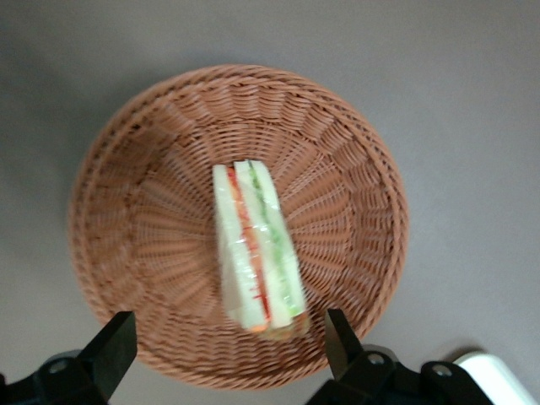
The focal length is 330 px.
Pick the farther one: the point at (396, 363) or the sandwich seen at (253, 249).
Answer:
sandwich seen at (253, 249)
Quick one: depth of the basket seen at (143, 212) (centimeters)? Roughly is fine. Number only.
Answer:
31
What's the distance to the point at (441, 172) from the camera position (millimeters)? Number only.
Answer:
332
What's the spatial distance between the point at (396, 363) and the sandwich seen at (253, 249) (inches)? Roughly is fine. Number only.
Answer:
6
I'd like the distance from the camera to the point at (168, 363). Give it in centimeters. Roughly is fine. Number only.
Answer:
31
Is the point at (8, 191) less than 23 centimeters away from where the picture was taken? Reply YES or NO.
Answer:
NO
